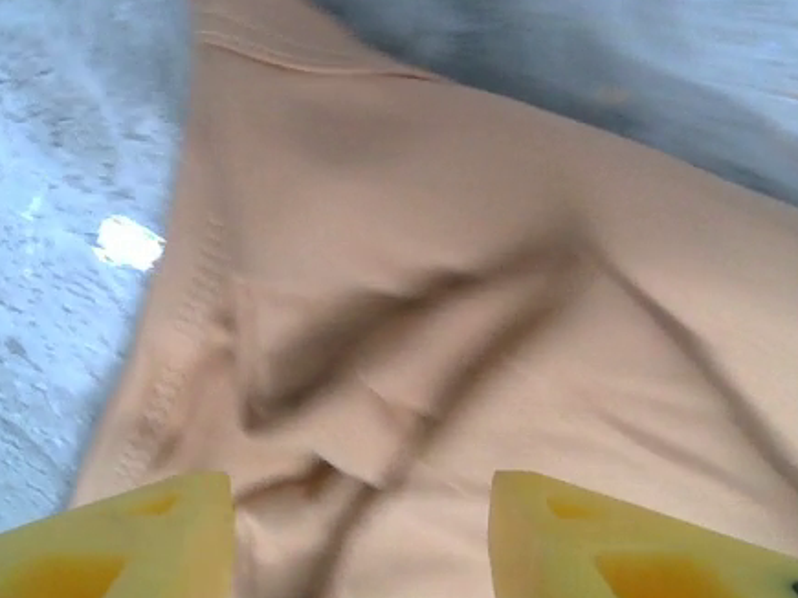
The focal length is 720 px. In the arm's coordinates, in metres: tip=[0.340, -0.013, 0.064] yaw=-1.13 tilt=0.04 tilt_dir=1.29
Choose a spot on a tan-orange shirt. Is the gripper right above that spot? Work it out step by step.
Tan-orange shirt: at (488, 277)
Where the gripper would land: (367, 337)
Offset right in the image ≈ 0.022 m
Offset up in the image ≈ 0.013 m
Image right, in the arm's axes = (cos(yaw), sin(yaw)) = (cos(-1.13), sin(-1.13)) = (0.427, -0.904)
Image up, in the arm's axes = (-sin(yaw), cos(yaw)) = (0.904, 0.427)
Move = offset right * image right + offset up * image up = 0.022 * (0.427, -0.904) + 0.013 * (0.904, 0.427) = (0.021, -0.014) m
Target = tip + move = (0.340, -0.013) + (0.021, -0.014) = (0.361, -0.027) m
Distance to move = sqrt(0.021^2 + (-0.014)^2) = 0.025 m
Lined up (within 0.02 m)? 0.025 >= 0.02, so no
